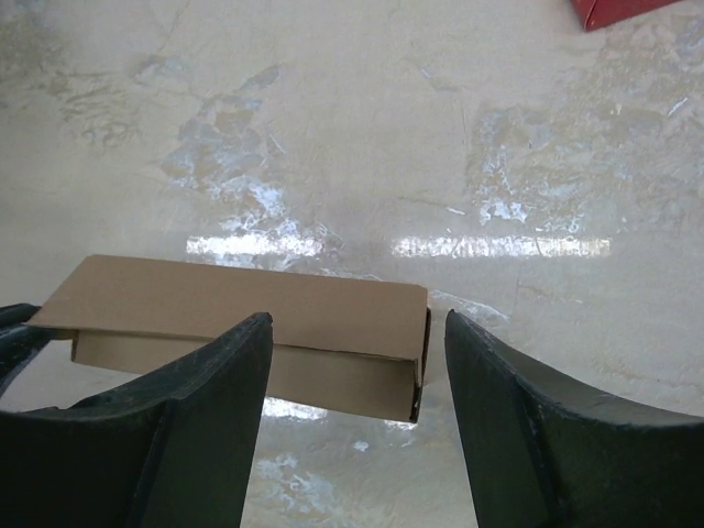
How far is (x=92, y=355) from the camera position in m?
0.219

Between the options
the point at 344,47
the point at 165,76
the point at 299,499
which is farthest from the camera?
the point at 165,76

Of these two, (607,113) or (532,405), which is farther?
(607,113)

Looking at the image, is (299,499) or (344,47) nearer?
(299,499)

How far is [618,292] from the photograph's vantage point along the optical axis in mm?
263

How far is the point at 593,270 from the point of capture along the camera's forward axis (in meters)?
0.267

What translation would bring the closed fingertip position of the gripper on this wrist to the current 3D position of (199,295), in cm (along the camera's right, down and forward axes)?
(-7.4, -0.6, 5.3)

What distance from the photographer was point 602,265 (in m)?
0.266

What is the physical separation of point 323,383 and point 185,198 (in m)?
0.198

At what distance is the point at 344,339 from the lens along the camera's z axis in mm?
182

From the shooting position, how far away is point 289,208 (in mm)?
305

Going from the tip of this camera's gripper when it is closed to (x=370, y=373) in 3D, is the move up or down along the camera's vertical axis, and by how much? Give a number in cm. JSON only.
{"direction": "down", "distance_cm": 2.8}

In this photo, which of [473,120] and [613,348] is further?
[473,120]

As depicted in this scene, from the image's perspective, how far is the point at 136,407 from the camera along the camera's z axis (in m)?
0.071

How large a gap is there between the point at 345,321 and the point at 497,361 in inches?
3.78

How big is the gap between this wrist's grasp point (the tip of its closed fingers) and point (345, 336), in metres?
0.035

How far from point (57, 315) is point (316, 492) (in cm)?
18.9

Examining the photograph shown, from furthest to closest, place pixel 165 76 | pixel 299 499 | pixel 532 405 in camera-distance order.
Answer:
pixel 165 76, pixel 299 499, pixel 532 405

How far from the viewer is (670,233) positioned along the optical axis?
0.855ft

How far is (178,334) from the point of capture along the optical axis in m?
0.190

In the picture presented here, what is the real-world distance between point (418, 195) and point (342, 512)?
21.4 cm

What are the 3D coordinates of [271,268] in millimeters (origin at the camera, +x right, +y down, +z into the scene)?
(-63, -1, 303)

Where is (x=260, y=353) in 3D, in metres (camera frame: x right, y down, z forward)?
(-0.031, 0.026, 0.134)

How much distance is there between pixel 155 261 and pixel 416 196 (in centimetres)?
16.4

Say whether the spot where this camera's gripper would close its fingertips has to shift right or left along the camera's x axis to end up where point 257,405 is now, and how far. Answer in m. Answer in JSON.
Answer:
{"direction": "left", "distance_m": 0.030}

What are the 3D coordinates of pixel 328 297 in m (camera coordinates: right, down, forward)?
(-0.015, 0.012, 0.197)

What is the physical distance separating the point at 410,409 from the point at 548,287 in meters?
0.133
